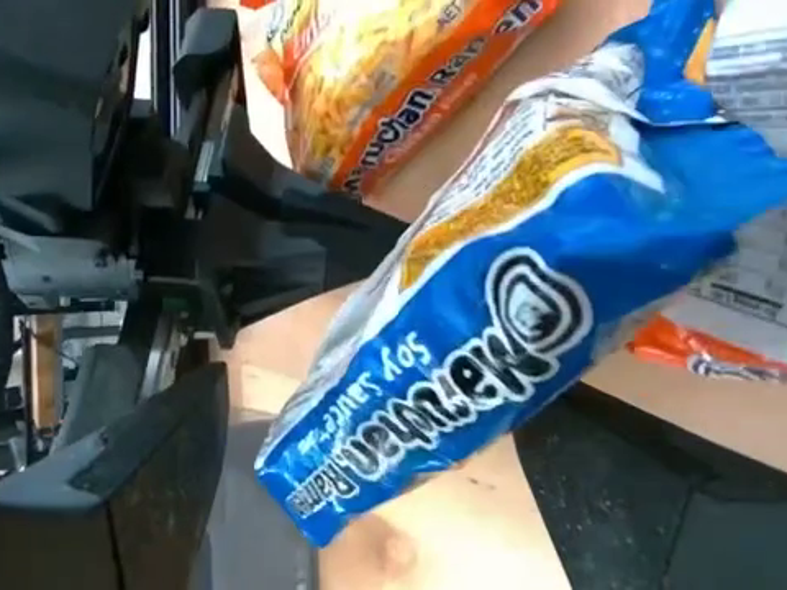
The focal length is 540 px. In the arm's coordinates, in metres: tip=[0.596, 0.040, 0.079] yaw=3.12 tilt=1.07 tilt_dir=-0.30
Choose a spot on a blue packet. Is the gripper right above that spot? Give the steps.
Blue packet: at (599, 199)
Where the gripper would land: (607, 347)
Gap right in the picture ≈ 0.050 m
Gap up in the picture ≈ 0.035 m
Picture right, in the arm's axes = (cos(yaw), sin(yaw)) = (cos(3.12), sin(3.12)) = (-1.000, 0.022)
Picture up, in the arm's axes = (-sin(yaw), cos(yaw)) = (-0.022, -1.000)
Move = gap right × picture right + gap up × picture up = 0.050 × (-1.000, 0.022) + 0.035 × (-0.022, -1.000) = (-0.051, -0.034) m
New position = tip + move = (0.596, 0.040) + (-0.051, -0.034) = (0.545, 0.006) m
Distance to move = √((-0.051)² + (-0.034)²) = 0.061 m
Lined up (within 0.02 m)? 0.061 ≥ 0.02, so no
